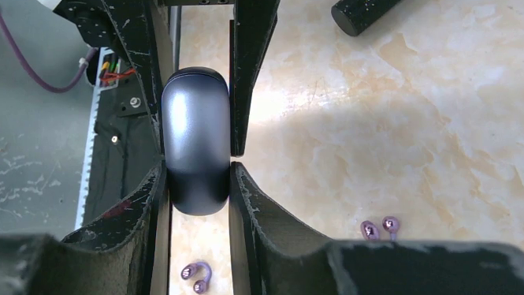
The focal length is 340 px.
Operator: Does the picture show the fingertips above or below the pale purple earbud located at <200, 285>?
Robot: above
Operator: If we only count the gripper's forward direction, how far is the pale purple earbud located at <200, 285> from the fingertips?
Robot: 0.011 meters
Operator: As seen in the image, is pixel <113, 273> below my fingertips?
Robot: yes
